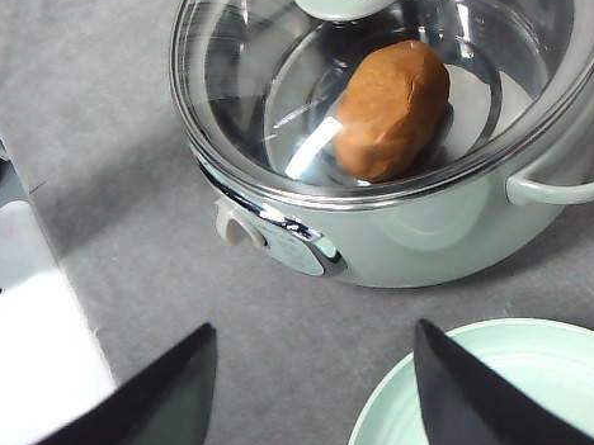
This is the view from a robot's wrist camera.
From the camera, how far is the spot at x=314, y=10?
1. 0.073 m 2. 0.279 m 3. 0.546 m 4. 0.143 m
2
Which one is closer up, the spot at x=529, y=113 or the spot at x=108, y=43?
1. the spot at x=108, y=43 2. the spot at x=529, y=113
2
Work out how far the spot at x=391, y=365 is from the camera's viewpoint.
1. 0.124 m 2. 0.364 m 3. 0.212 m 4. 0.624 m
2
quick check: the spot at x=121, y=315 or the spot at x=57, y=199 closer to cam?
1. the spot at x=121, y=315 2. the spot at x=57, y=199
1
